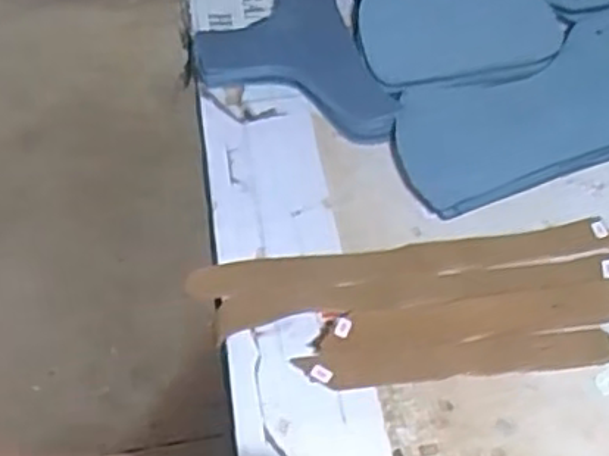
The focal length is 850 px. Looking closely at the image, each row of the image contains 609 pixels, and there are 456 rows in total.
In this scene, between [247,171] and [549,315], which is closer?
[549,315]

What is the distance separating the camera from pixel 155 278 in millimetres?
1481

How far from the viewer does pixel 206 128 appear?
444 mm

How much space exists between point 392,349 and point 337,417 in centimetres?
3.7

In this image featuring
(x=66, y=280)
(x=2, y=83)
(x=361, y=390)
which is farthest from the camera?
(x=2, y=83)

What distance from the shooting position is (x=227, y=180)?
42.1cm

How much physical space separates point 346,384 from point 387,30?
215mm

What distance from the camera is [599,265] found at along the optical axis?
1.235 feet

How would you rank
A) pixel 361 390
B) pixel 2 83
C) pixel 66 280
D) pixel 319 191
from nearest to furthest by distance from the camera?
1. pixel 361 390
2. pixel 319 191
3. pixel 66 280
4. pixel 2 83

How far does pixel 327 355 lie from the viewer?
351 millimetres

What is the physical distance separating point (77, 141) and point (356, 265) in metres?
1.299

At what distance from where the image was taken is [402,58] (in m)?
0.451

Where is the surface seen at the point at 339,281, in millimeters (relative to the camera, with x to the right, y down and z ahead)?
(15, 24, 377)

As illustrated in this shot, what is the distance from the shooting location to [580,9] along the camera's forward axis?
47.9 cm

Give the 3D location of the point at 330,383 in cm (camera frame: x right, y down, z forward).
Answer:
(1.1, 6.3, 34.7)

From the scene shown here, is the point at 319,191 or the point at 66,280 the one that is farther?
the point at 66,280

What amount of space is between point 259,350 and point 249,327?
0.041 feet

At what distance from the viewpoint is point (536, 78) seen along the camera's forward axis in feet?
1.465

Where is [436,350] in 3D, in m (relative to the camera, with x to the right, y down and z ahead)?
(0.055, 0.051, 0.353)

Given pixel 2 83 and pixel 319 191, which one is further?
pixel 2 83

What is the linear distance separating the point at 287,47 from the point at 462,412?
22.6 centimetres

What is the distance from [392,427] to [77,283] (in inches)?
48.59

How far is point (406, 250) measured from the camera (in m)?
0.389
